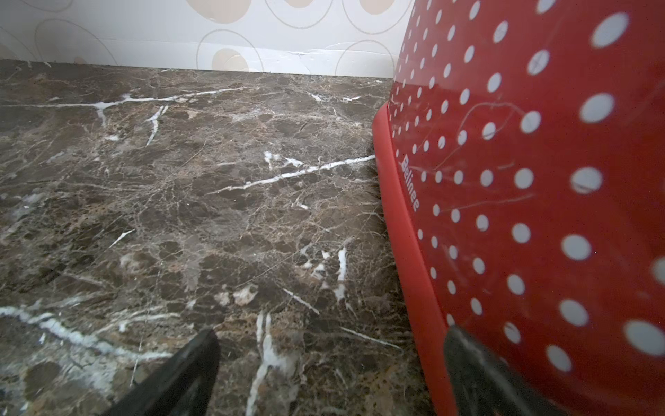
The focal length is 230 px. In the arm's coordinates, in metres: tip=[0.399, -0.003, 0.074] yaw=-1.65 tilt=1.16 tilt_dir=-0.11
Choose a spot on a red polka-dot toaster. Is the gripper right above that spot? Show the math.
Red polka-dot toaster: pixel (520, 120)
Going straight down, the gripper lands at: (325, 364)
Offset right in the image ≈ 0.058 m
Offset up in the image ≈ 0.050 m
Image right, in the arm's axes = (cos(yaw), sin(yaw)) = (cos(-1.65), sin(-1.65)) = (-0.079, -0.997)
Image up, in the arm's axes = (-sin(yaw), cos(yaw)) = (0.997, -0.079)
Move = offset right × image right + offset up × image up = 0.058 × (-0.079, -0.997) + 0.050 × (0.997, -0.079) = (0.045, -0.062) m
Target = tip + move = (0.399, -0.003) + (0.045, -0.062) = (0.444, -0.065) m
Distance to move = √(0.045² + (-0.062)²) = 0.077 m
Lined up (within 0.02 m)? 0.077 ≥ 0.02, so no
